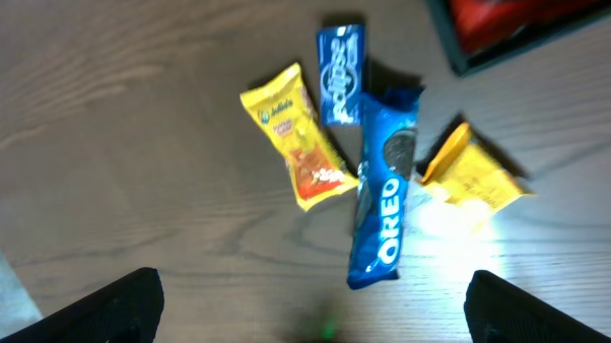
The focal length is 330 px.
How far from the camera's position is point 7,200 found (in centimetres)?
53.8

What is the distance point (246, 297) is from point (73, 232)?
0.298m

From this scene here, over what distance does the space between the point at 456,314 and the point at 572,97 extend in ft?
0.737

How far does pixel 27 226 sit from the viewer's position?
543 mm

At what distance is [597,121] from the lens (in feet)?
0.773

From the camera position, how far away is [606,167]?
9.58 inches

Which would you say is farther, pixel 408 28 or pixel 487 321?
pixel 408 28

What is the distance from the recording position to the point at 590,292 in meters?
0.278

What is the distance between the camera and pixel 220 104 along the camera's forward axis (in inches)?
13.39

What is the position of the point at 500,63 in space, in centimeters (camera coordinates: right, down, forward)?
(14.7, -8.2, 24.4)

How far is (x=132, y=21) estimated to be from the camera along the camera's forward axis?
0.342m

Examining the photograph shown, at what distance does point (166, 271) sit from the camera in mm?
461

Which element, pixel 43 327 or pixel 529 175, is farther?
pixel 529 175

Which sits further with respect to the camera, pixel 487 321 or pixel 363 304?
pixel 363 304

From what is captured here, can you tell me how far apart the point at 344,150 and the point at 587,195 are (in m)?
0.198

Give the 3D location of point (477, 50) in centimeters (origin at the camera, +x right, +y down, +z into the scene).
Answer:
(11.5, -8.1, 21.7)

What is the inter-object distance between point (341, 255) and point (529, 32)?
0.833 ft

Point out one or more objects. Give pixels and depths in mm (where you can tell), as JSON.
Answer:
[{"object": "cookie packet", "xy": [382, 191], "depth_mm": 267}, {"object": "box", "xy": [448, 32]}]
